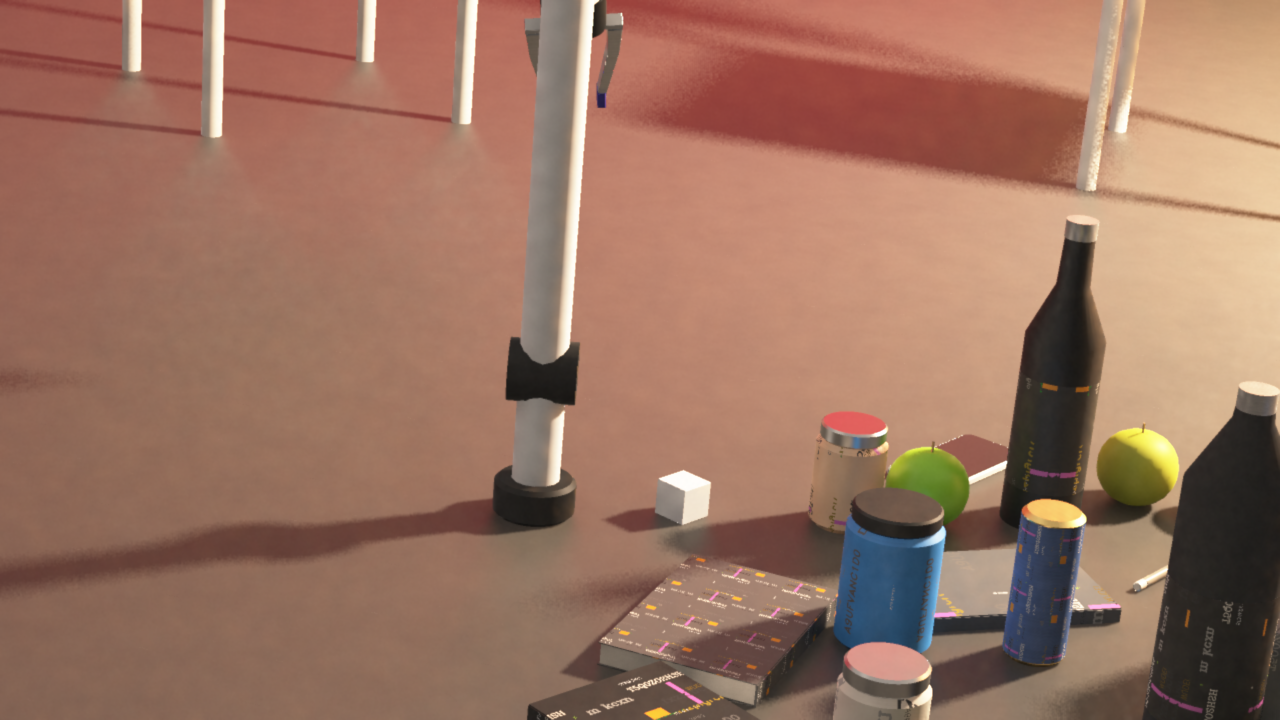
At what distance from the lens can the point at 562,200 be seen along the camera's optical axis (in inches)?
83.83

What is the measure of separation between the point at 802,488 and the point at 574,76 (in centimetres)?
51.7

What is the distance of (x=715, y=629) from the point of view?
6.642ft

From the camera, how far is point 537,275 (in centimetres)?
216.1

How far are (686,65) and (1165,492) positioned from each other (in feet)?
5.979

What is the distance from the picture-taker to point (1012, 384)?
2705 millimetres

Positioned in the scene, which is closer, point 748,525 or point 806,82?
point 748,525

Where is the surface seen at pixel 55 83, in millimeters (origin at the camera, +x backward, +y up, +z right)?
(-3601, 408, -862)

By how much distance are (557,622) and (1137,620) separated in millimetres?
517

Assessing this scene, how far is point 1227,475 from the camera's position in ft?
5.955

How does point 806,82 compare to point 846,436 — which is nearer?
point 846,436

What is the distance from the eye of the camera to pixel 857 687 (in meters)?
1.704

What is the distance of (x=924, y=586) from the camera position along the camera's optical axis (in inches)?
79.56

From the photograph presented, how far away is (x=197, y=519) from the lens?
2196 mm

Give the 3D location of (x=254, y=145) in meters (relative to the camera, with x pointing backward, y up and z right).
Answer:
(-3.372, 0.296, -0.532)

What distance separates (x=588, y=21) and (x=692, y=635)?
524mm

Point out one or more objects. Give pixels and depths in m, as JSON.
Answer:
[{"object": "jar", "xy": [883, 684], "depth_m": 1.693}]

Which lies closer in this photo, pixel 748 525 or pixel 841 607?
pixel 841 607
